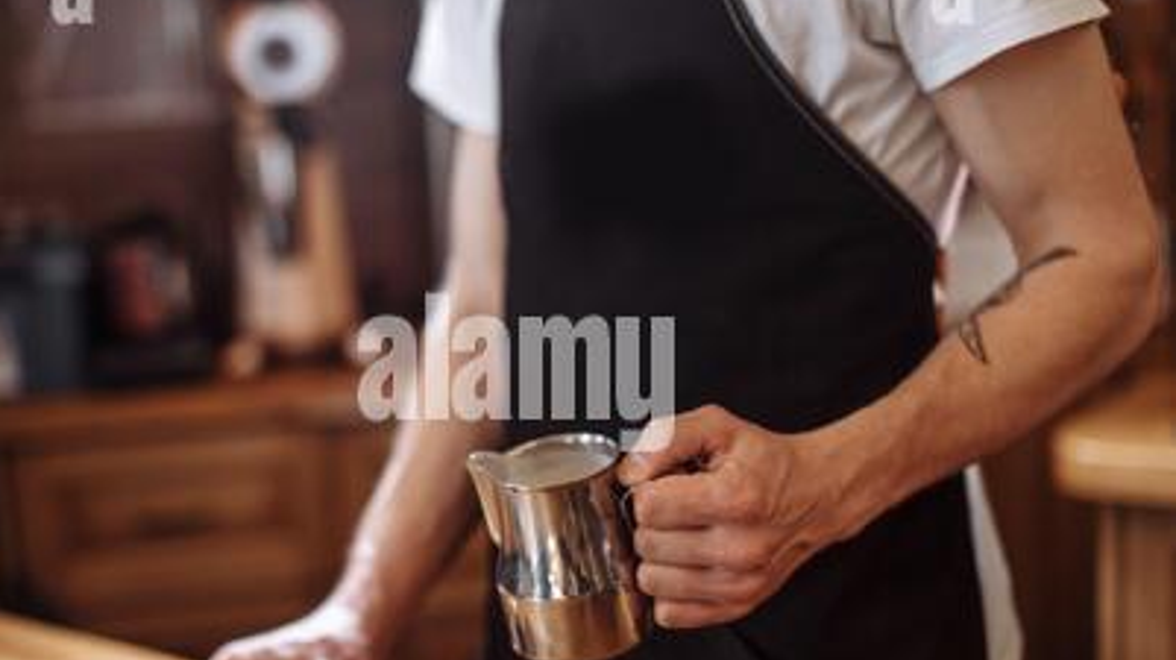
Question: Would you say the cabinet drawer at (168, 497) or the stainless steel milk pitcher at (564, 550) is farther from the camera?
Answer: the cabinet drawer

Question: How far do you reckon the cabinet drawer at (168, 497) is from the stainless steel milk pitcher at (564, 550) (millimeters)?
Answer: 1425 mm

